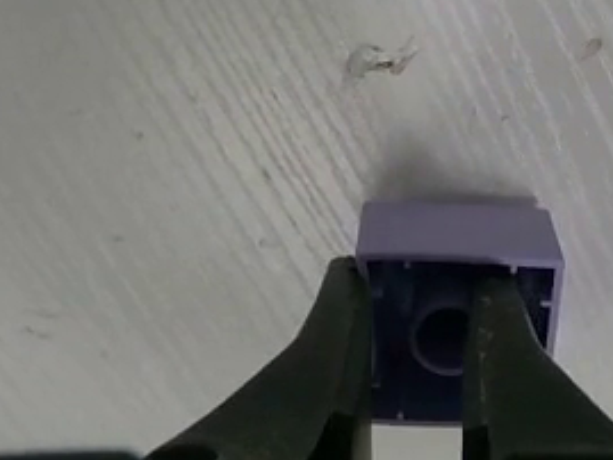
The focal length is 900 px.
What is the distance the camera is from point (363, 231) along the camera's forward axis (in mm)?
147

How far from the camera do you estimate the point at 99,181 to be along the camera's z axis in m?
0.169

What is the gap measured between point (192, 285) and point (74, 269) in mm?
23

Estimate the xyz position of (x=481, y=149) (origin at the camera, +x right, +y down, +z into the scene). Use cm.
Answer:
(3.0, -1.4, 15.0)

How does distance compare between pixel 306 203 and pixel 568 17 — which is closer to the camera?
pixel 568 17

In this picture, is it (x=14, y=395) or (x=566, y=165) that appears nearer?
(x=566, y=165)

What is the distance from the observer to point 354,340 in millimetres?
120

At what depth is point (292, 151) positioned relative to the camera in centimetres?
15.8

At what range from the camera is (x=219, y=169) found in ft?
0.535

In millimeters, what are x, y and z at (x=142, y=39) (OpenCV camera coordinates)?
(-27, -32, 155)

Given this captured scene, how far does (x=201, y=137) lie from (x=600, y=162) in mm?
69

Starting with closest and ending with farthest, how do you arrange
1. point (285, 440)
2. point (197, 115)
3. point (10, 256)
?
point (285, 440)
point (197, 115)
point (10, 256)

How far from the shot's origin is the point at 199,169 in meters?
0.164

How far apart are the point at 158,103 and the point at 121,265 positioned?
34mm

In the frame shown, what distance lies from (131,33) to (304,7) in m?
0.030

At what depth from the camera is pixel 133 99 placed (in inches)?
6.32

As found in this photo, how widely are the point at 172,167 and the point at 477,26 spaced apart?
0.060 meters

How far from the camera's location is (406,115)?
15.1 cm

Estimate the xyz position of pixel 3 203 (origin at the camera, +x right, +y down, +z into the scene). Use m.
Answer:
(-0.054, -0.005, 0.176)

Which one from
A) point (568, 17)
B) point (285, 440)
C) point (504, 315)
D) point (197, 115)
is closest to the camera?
point (285, 440)

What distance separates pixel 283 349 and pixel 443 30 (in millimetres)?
63

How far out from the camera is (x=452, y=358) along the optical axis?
14.0 cm

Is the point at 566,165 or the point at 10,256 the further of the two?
the point at 10,256
